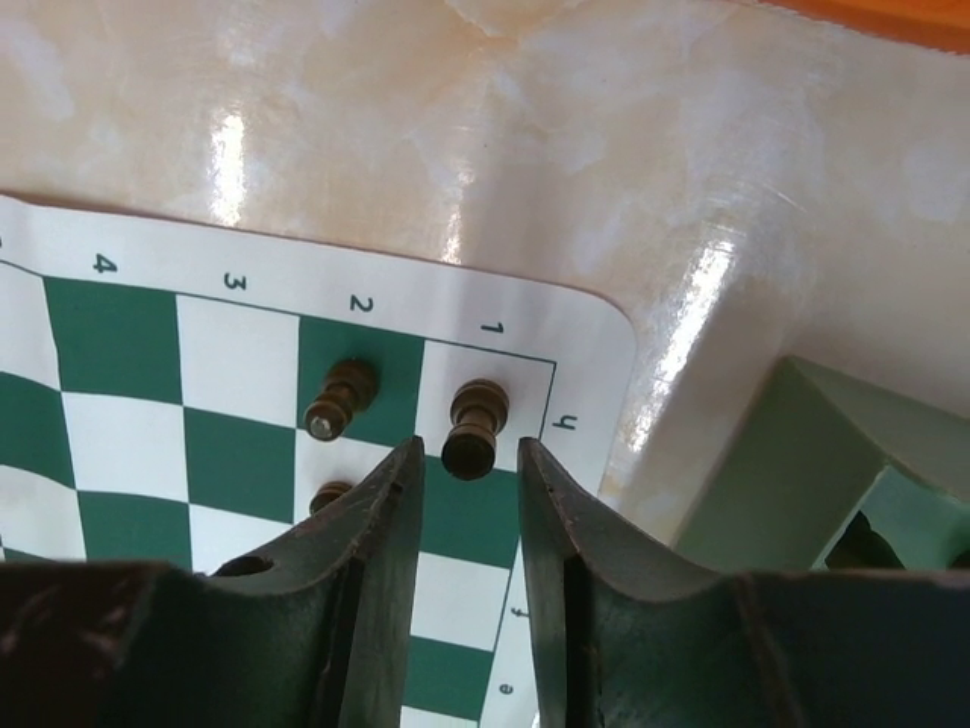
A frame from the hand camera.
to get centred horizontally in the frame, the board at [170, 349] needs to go right.
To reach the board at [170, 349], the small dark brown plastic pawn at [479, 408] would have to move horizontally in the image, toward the left.
